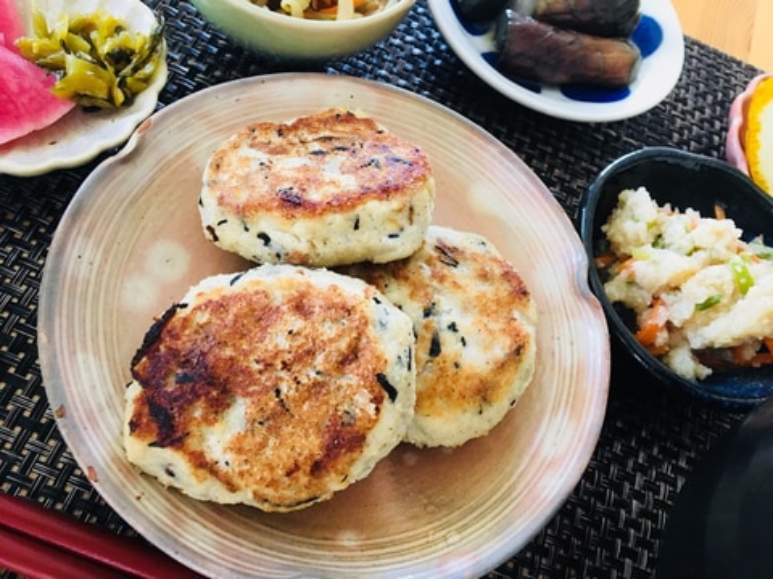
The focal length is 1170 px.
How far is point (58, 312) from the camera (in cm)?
32.9
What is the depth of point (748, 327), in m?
0.375
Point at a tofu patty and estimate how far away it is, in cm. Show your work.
Pixel: (269, 388)
Endpoints: (124, 430), (411, 349)
Size in pixels = sqrt((411 - 124)^2 + (430 - 349)^2) = 298 px
Actual size: about 8.1 cm
Distance = focal length * actual size / size in pixels = 1170 * 8.1 / 298 = 31.8 cm
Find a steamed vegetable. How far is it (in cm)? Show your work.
Pixel: (562, 53)
Endpoints: (496, 41), (636, 69)
Size in pixels = sqrt((636 - 496)^2 + (69 - 41)^2) = 143 px
Actual size: about 5.4 cm
Distance = focal length * actual size / size in pixels = 1170 * 5.4 / 143 = 44.2 cm
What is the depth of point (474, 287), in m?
0.354
